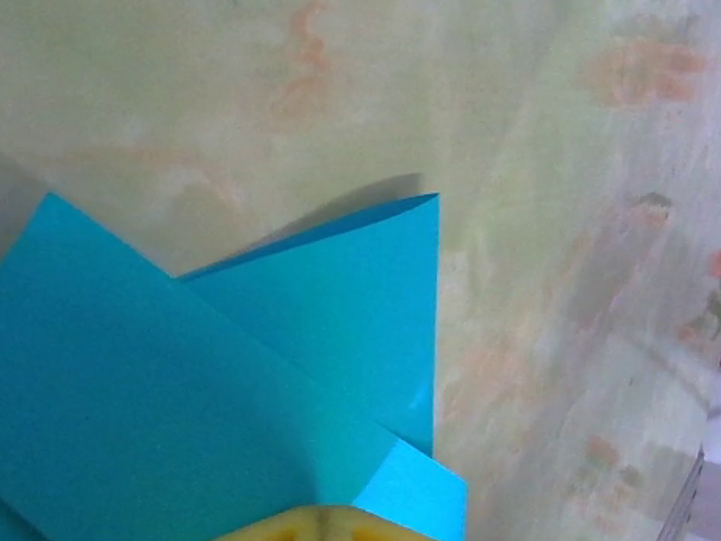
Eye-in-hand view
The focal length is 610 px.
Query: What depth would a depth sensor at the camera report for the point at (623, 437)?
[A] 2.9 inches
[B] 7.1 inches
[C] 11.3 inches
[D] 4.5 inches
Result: [C] 11.3 inches
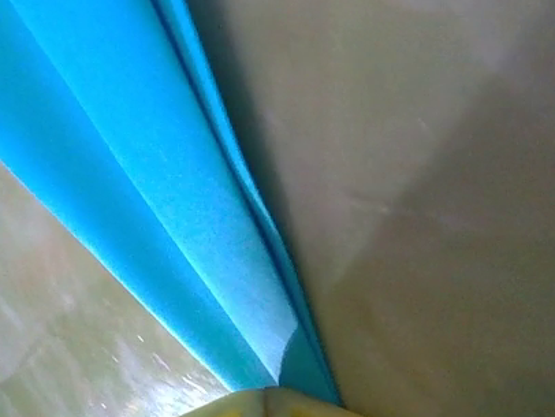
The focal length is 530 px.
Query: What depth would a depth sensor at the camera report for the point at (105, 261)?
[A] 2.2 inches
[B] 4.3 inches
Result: [B] 4.3 inches
